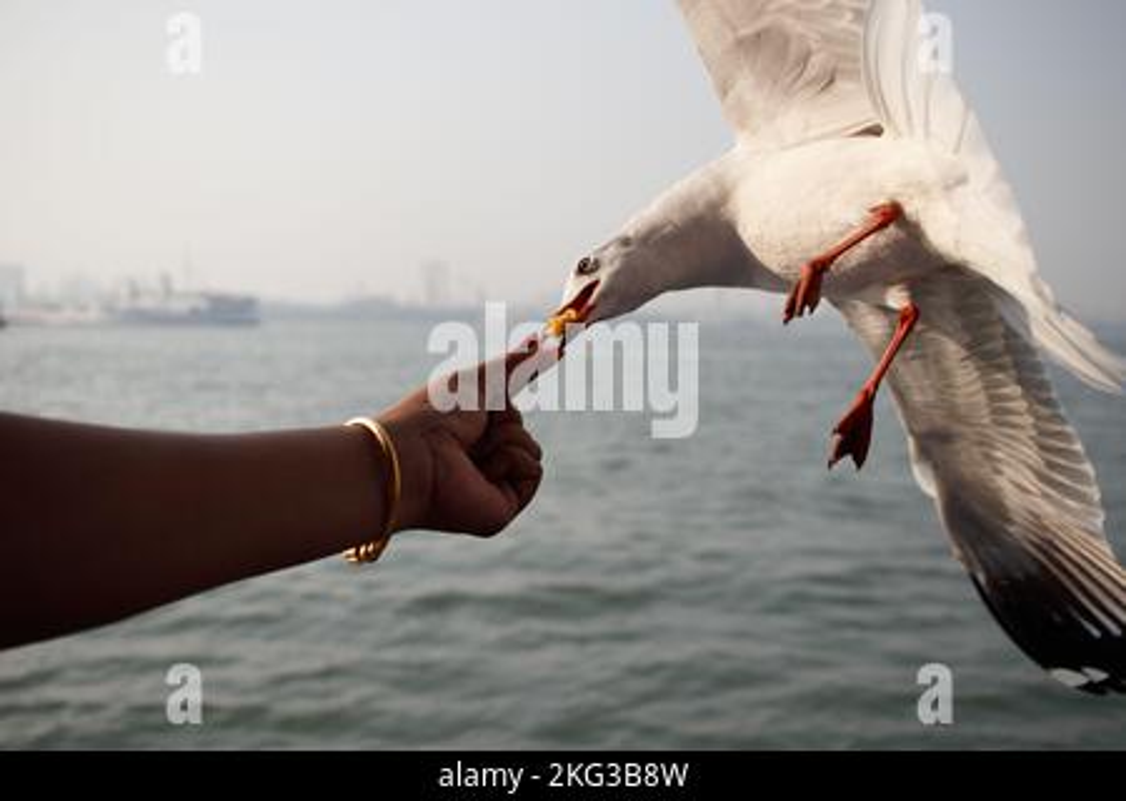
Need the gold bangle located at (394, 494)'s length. about 6.5 cm
